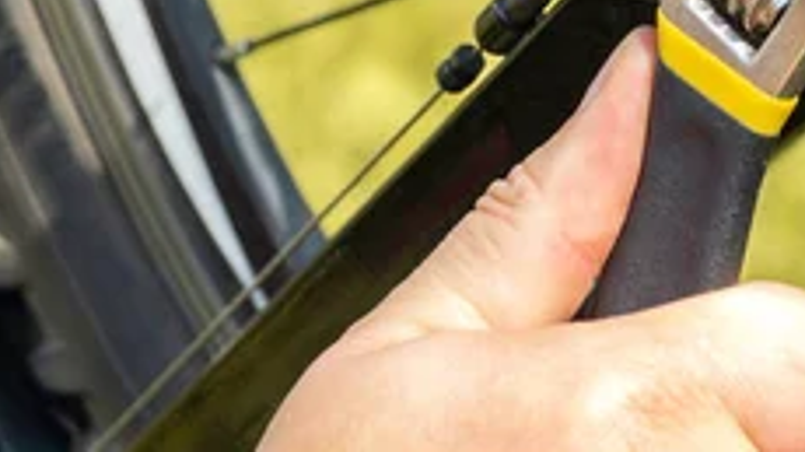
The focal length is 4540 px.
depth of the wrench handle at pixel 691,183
~0.82 m.
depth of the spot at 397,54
~1.45 m.
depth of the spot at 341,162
~1.41 m.
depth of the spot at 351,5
~1.42 m.
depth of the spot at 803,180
~1.38 m.
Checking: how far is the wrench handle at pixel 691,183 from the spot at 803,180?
~0.57 m.
